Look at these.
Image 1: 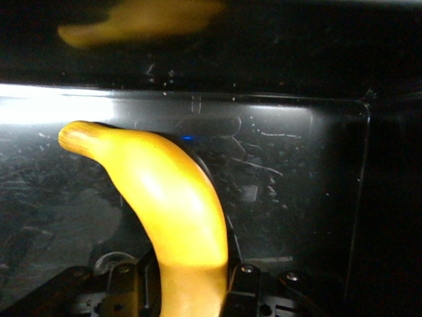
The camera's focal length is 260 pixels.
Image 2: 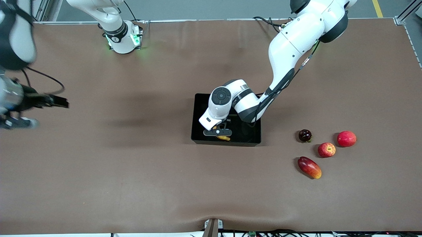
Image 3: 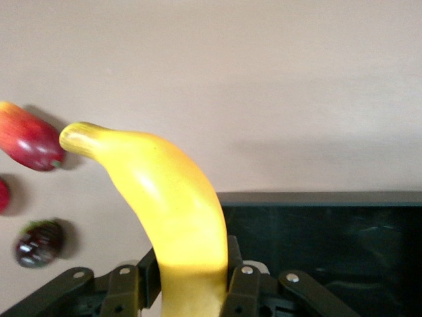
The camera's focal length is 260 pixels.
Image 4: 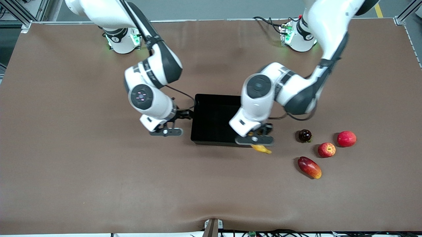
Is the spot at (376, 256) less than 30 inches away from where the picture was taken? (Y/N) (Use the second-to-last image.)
Y
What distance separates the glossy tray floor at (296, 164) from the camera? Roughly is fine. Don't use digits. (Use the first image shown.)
six inches
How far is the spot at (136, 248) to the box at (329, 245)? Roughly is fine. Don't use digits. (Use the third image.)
eleven inches
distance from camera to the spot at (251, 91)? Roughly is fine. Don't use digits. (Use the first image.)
six inches
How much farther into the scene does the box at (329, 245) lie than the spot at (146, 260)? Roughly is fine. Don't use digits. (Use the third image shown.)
eight inches
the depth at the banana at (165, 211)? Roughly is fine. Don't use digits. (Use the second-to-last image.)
four inches
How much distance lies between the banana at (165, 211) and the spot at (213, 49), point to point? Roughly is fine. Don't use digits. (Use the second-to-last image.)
eleven inches
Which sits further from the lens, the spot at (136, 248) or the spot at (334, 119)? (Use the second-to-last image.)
the spot at (136, 248)
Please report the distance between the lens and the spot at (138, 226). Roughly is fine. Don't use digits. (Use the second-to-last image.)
fifteen inches
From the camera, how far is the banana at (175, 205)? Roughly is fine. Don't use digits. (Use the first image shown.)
four inches
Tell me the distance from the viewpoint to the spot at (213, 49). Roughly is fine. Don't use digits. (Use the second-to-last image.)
thirteen inches
